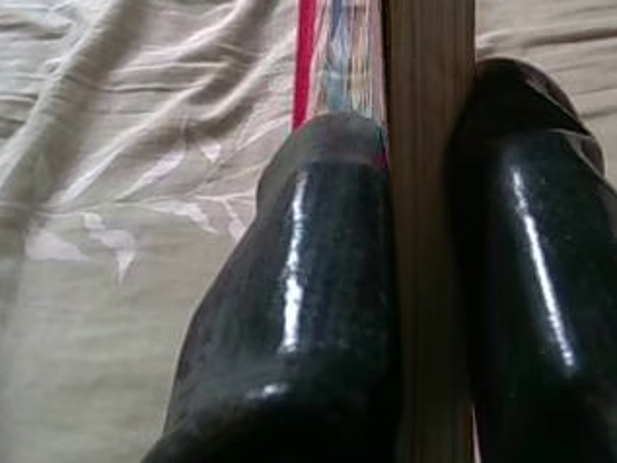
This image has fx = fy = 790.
What's the z-distance of the spot at pixel <76, 425> from the camera?
=> 29.3 centimetres.
Does the spot at pixel <115, 304> or the spot at pixel <514, 150> sit farther from the camera?
=> The spot at pixel <115, 304>.
what is distance of the spot at pixel <2, 197> to the camera
=> 37.7 centimetres.
